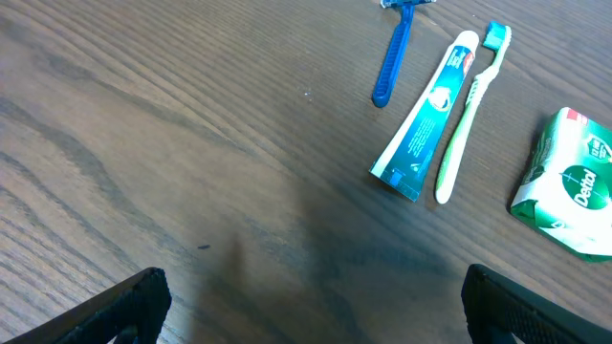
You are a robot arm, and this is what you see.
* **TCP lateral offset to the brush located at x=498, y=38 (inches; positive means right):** 6.2
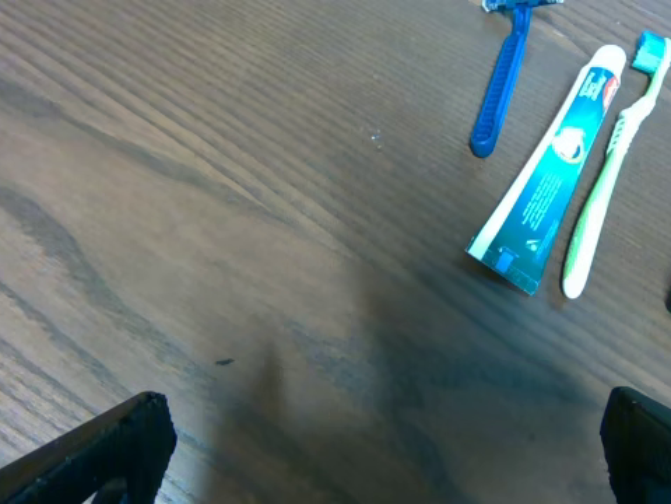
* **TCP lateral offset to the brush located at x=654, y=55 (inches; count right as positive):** 6.2
